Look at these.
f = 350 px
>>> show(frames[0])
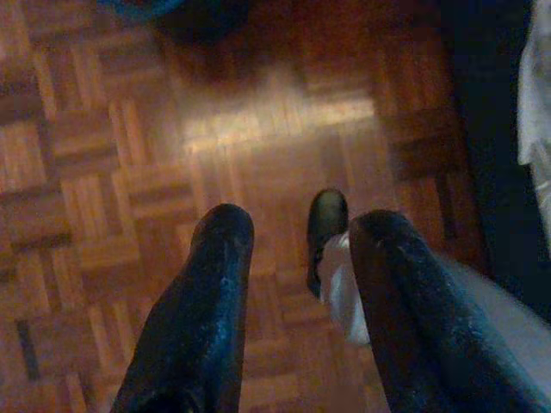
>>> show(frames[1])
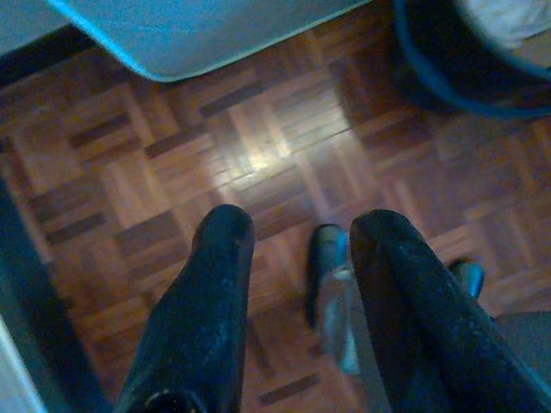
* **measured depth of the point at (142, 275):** 651 millimetres
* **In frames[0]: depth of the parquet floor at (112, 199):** 655 millimetres
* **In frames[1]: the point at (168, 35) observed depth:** 474 millimetres
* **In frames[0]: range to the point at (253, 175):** 643 millimetres
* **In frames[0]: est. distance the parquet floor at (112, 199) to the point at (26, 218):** 173 millimetres
